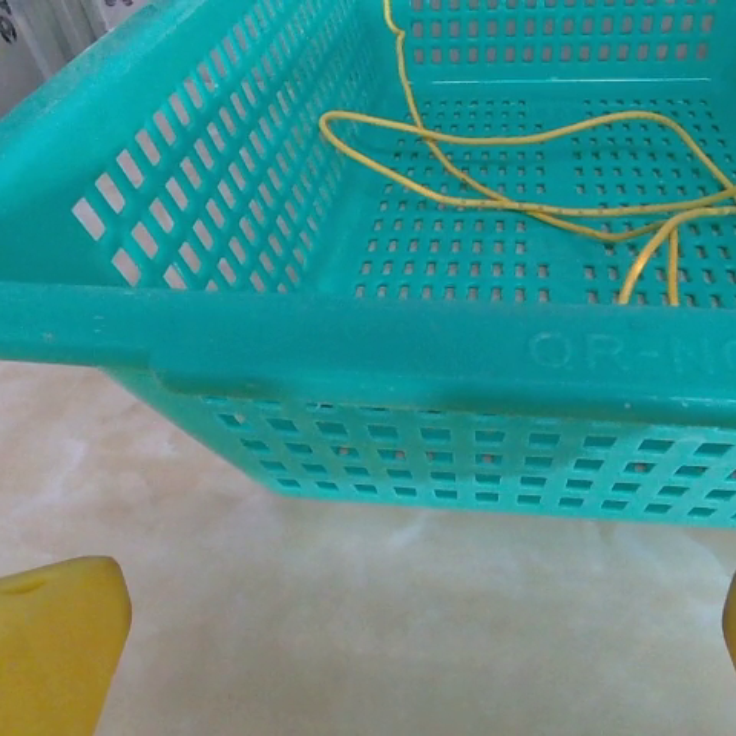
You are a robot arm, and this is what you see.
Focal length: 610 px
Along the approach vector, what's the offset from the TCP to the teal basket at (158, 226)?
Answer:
8.6 centimetres
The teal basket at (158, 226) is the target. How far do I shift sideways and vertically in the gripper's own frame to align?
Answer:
Left: 6.9 centimetres, up: 3.8 centimetres
